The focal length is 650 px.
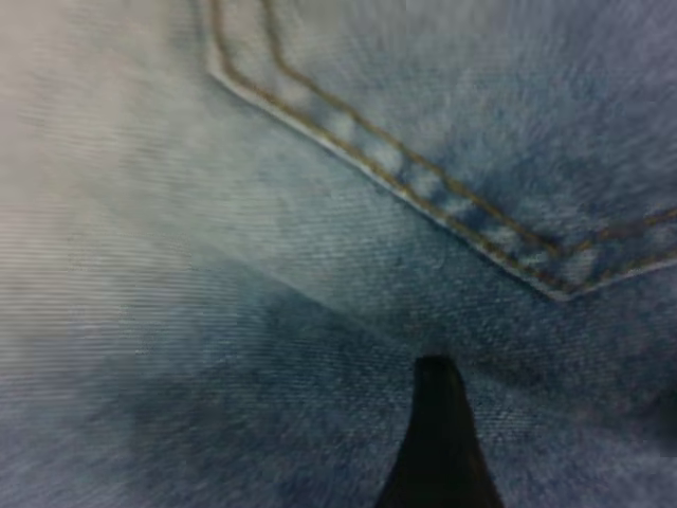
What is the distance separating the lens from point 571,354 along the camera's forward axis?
0.131 meters

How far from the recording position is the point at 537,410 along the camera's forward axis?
134 millimetres

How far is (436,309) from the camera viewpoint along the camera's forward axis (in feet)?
0.423

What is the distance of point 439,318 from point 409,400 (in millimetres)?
19

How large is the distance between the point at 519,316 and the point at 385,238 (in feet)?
0.103

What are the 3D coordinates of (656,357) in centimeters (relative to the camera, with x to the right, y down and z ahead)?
(6.1, 1.9, 12.9)

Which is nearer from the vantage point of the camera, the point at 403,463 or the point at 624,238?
the point at 403,463

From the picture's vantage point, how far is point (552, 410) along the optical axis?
0.438 ft

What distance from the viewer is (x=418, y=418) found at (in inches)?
3.99

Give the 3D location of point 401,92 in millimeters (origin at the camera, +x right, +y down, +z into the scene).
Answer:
(11, -32, 123)

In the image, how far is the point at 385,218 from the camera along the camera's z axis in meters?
0.127

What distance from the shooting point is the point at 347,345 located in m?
0.134

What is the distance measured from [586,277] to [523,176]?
0.023 metres

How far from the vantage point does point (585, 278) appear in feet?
0.408

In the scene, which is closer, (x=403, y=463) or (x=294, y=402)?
(x=403, y=463)

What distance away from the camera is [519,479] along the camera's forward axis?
135 mm

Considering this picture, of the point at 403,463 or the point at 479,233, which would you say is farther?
the point at 479,233

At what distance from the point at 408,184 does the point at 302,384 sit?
4.5 centimetres

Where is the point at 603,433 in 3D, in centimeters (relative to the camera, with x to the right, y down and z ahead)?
(5.3, 3.5, 13.3)

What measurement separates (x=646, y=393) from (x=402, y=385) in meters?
0.048

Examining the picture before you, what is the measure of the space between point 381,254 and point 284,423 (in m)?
0.039
